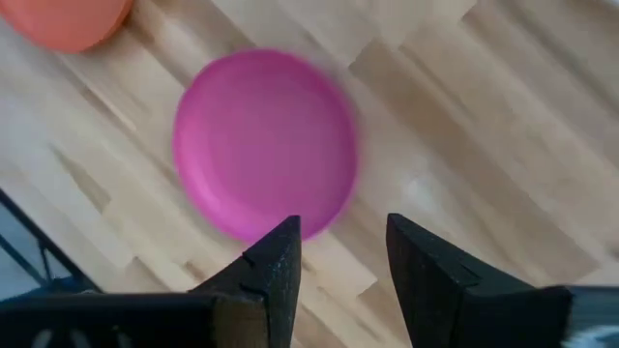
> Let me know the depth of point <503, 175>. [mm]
I'd estimate 283 mm.
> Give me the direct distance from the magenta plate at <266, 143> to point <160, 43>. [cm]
Looks like 16.1 cm.
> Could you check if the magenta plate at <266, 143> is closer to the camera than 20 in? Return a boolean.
true
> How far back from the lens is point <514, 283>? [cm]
About 6.1 cm.
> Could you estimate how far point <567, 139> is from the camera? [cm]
Estimated at 26.4 cm.
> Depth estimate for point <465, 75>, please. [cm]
That's 27.2 cm.
